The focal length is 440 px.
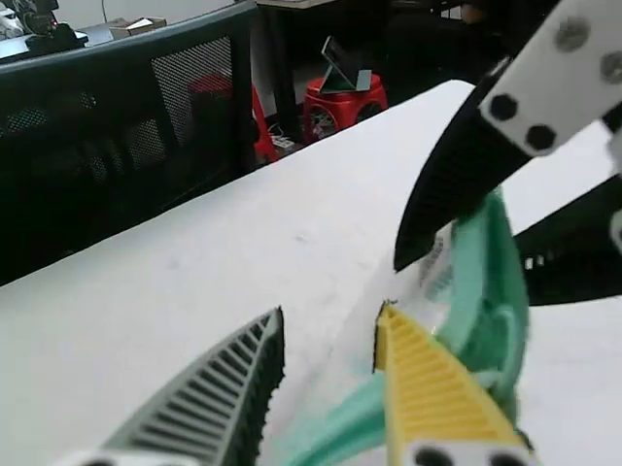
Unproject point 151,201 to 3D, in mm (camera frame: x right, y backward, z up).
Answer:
(-236, -647, 48)

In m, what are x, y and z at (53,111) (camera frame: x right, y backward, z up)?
(-0.283, -0.483, 0.135)

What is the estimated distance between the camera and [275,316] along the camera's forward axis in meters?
0.128

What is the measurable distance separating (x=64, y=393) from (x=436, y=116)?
0.542m

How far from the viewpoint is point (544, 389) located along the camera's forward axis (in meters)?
0.286

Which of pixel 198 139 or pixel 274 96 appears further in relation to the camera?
pixel 274 96

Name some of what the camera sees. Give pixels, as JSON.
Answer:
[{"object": "black mesh chair", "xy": [117, 135]}]

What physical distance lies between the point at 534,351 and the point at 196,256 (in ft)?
1.011

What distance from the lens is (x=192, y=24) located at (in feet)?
1.744

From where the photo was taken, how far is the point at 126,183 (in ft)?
1.996

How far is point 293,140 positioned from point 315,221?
170.8cm

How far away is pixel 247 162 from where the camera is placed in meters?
0.775

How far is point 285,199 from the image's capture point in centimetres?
50.3

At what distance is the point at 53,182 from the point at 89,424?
35.1cm

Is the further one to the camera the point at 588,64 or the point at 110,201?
the point at 110,201

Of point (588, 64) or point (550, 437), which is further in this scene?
point (550, 437)

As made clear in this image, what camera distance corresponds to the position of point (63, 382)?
13.44 inches

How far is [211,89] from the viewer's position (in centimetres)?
62.6
